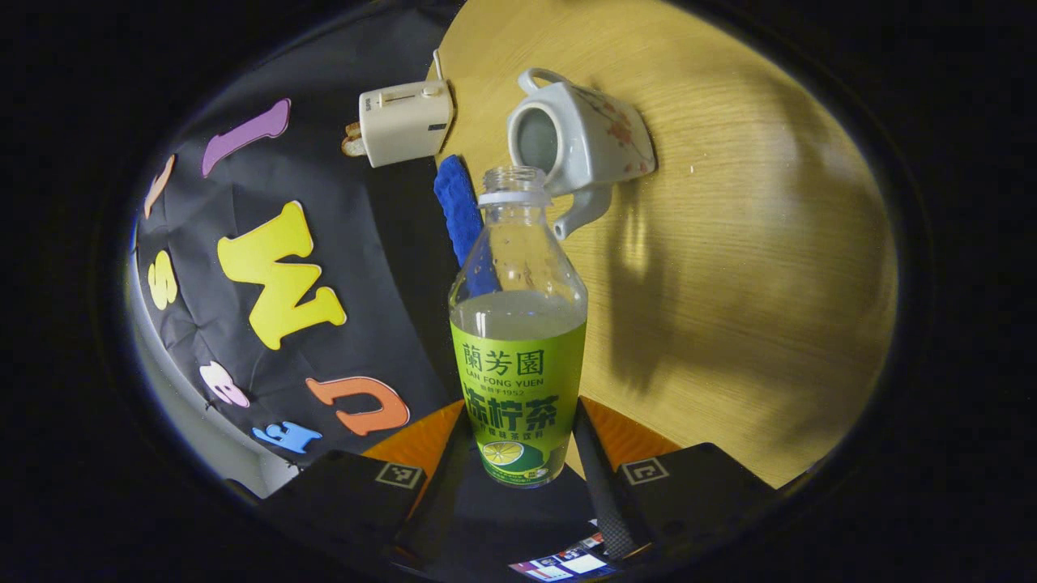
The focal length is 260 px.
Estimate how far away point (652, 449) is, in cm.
7.9
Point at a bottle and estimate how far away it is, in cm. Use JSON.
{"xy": [520, 290], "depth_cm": 9.3}
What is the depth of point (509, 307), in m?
0.09
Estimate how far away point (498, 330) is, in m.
0.09
